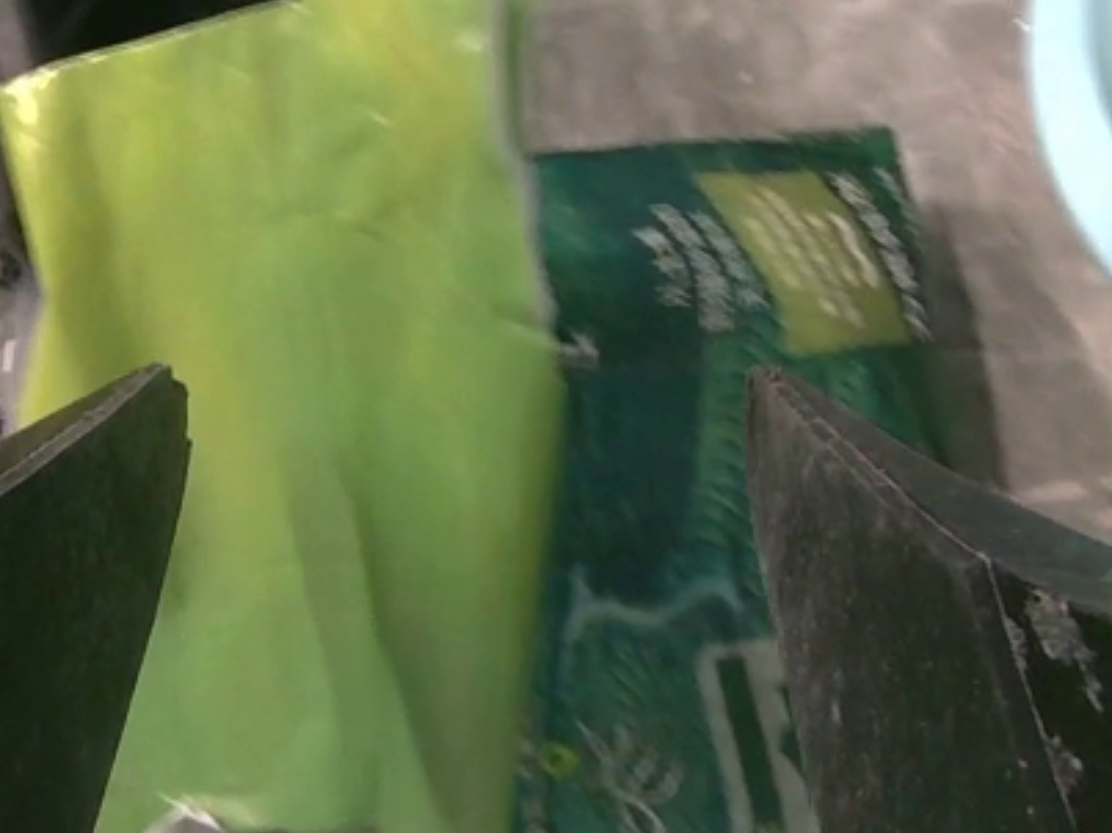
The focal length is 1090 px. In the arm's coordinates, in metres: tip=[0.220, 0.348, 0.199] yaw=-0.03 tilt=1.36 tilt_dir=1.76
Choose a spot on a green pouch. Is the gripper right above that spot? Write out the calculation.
Green pouch: pixel (274, 202)
Going straight down, the gripper lands at: (536, 412)
Error right in the picture ≈ -0.019 m
Error up in the picture ≈ 0.029 m
Picture right, in the arm's axes = (cos(yaw), sin(yaw)) = (cos(-0.03), sin(-0.03)) = (1.000, -0.030)
Picture up, in the arm's axes = (-sin(yaw), cos(yaw)) = (0.030, 1.000)
Move = error right × picture right + error up × picture up = -0.019 × (1.000, -0.030) + 0.029 × (0.030, 1.000) = (-0.018, 0.030) m
New position = tip + move = (0.220, 0.348) + (-0.018, 0.030) = (0.202, 0.378) m
Distance to move = √((-0.018)² + 0.030²) = 0.035 m
Lined up (within 0.02 m)? 0.035 ≥ 0.02, so no
